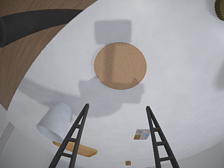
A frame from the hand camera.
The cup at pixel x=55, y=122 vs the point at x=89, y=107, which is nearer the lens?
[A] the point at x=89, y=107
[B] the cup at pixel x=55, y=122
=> B
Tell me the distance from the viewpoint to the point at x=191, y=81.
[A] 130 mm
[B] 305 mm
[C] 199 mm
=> C
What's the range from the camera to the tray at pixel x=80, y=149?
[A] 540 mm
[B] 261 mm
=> A
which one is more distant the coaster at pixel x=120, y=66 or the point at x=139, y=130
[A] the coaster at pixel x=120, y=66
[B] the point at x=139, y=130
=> B
